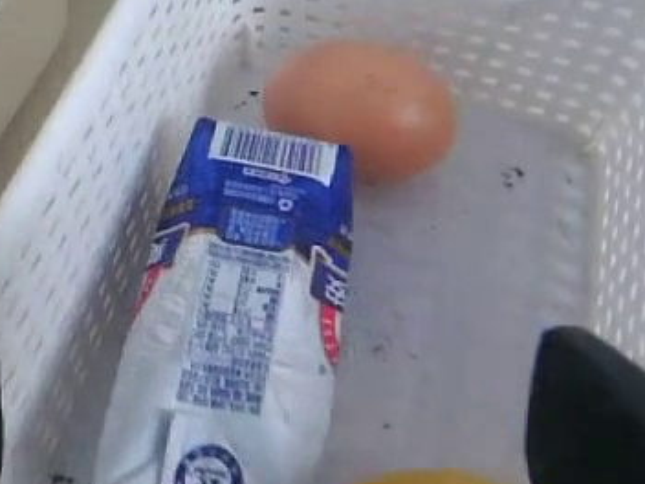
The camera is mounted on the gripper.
Q: What distance separates the point near (239,329) from the camera? Answer in millimeters.
A: 205 mm
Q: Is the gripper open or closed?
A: It looks open.
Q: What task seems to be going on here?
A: The gripper seems to be picking items from, or placing them into, a white basket.
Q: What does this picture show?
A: A white plastic basket with small holes in its sides holds a brown egg, a blue and white package with a barcode, and part of something yellow, with a dark gripper finger at the right edge.
Q: Need the closer of point (352,440) and point (244,294) to the camera.
A: point (244,294)
